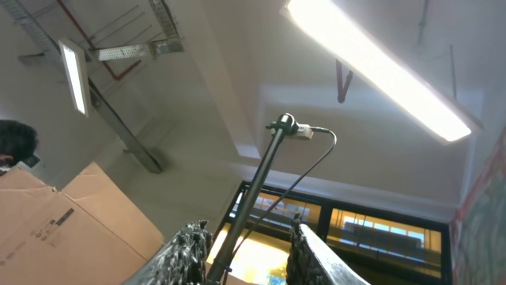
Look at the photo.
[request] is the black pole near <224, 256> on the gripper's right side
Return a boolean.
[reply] False
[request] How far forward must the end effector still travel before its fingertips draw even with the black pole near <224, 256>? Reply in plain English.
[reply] Looking down the gripper's axis, the fingertips are behind the black pole near <224, 256> by 17.4 centimeters.
